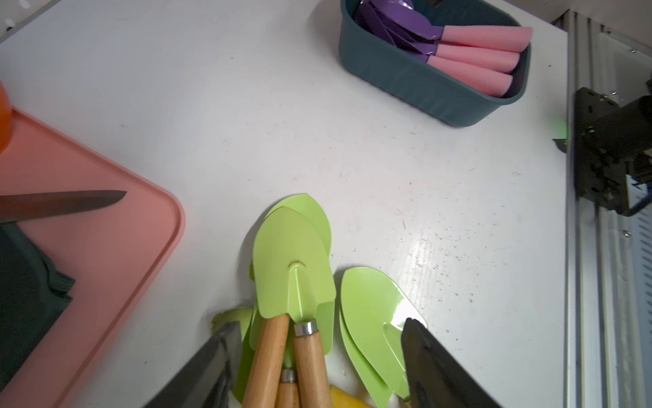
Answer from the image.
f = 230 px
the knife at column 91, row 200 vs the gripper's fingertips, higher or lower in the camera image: higher
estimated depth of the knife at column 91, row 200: 217 millimetres
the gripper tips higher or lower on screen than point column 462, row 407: higher
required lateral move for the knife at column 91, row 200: left
